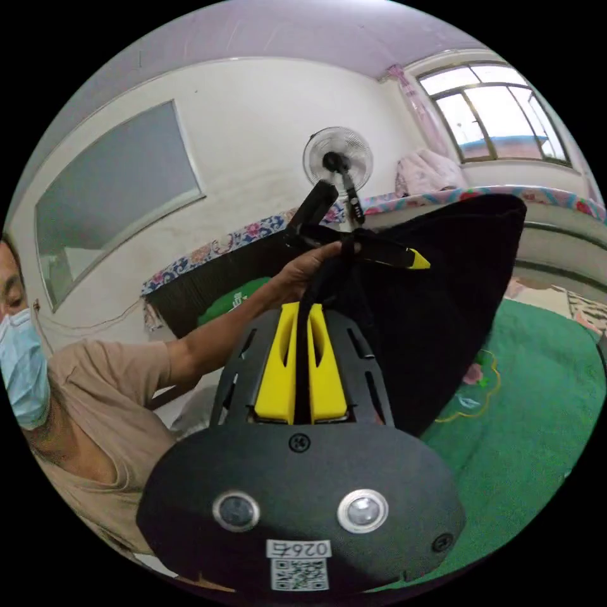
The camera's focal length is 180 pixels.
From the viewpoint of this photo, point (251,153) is 1.38 meters away.
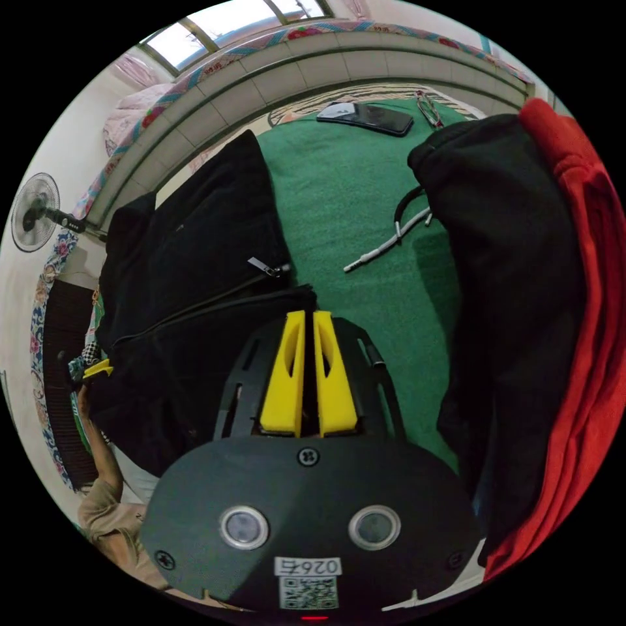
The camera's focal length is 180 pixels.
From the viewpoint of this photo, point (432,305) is 0.20 meters away.
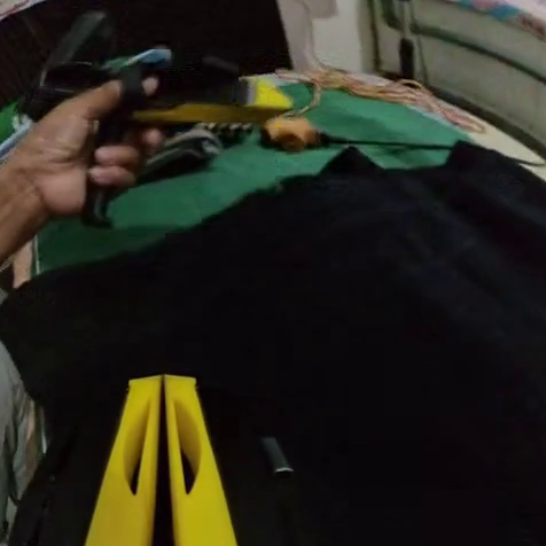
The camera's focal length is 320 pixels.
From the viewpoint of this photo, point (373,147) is 0.66 meters away.
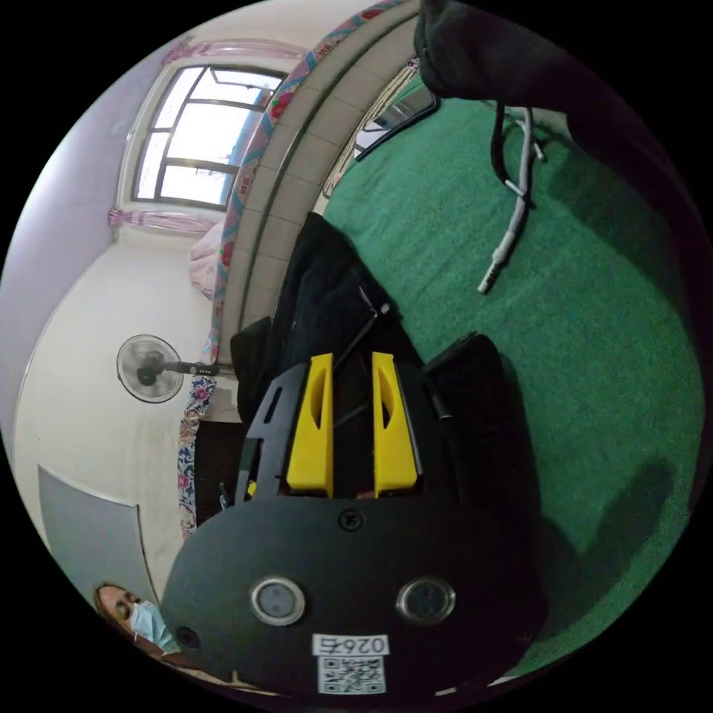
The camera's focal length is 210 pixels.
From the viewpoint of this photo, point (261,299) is 1.53 meters away.
